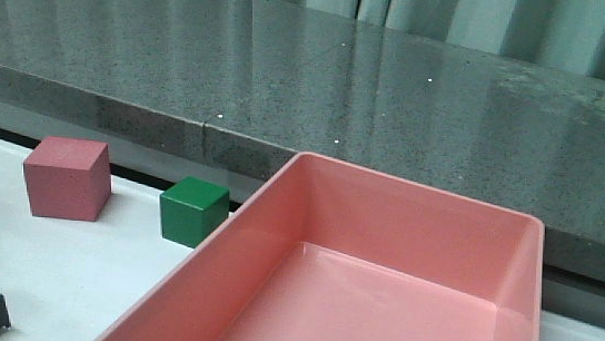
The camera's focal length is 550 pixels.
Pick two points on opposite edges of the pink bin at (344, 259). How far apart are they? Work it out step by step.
True size ≈ 26.9 cm
Opposite edges: (103, 333), (537, 333)
Size in pixels = 537 - 103 = 434 px
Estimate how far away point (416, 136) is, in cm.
63.8
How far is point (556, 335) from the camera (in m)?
0.525
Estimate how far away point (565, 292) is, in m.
0.543
